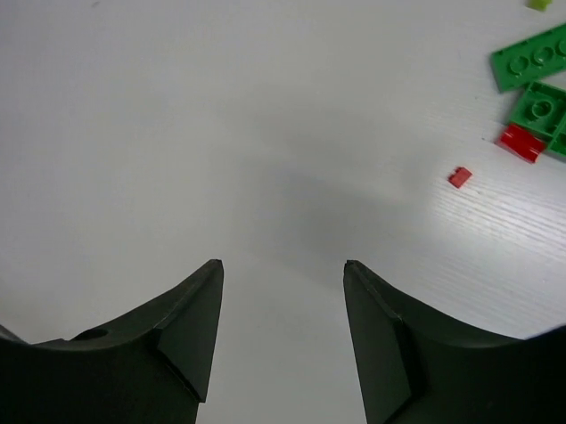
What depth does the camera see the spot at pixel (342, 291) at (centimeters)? 33.5 centimetres
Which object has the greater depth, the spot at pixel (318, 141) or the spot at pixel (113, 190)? the spot at pixel (113, 190)
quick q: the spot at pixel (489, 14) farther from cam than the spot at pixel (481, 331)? yep
